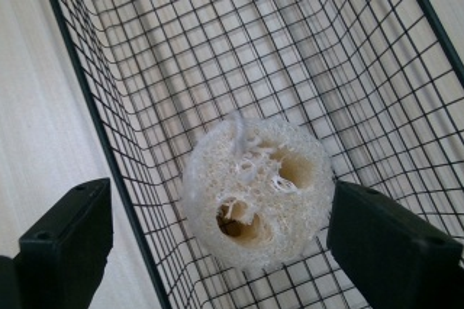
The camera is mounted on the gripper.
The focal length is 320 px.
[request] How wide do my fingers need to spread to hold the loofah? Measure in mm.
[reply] about 59 millimeters
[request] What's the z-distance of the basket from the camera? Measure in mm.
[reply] about 207 millimeters
